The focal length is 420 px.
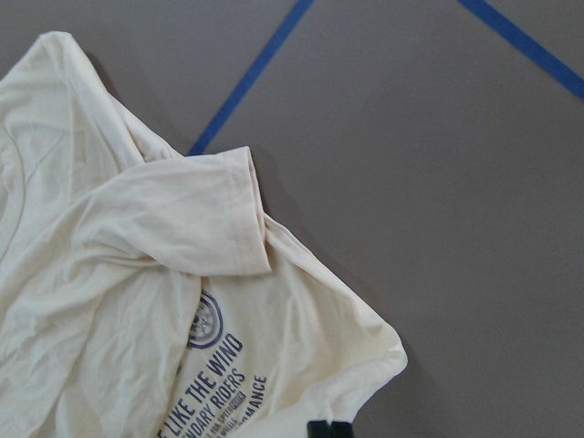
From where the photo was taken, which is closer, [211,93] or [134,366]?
[211,93]

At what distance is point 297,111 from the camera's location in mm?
311

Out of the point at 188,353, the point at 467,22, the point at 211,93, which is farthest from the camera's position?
the point at 188,353

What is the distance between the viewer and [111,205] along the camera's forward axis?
13.73 inches

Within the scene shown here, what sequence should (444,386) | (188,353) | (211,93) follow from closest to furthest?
(444,386)
(211,93)
(188,353)

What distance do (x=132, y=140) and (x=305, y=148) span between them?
0.137 meters

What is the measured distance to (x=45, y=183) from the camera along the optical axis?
14.89 inches

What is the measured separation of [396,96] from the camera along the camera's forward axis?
291 mm

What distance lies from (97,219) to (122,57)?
137mm

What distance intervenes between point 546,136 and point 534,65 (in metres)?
0.045

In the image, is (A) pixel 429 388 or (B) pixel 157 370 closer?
(A) pixel 429 388

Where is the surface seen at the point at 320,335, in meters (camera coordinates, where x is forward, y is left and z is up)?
(0.321, -0.021, -0.090)

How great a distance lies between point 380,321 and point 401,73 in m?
0.174

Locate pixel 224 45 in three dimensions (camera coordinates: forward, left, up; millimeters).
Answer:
(321, 53, 131)

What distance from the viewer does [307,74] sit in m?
0.306

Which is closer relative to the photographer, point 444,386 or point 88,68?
point 444,386

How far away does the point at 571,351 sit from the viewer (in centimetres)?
27.6

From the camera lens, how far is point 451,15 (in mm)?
276

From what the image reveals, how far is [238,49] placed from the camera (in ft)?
1.044

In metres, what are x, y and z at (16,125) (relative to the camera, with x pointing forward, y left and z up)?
(0.381, 0.250, 0.084)

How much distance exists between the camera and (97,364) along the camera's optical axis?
1.247ft

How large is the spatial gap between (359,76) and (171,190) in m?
0.165

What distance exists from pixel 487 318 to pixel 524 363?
3.8 centimetres
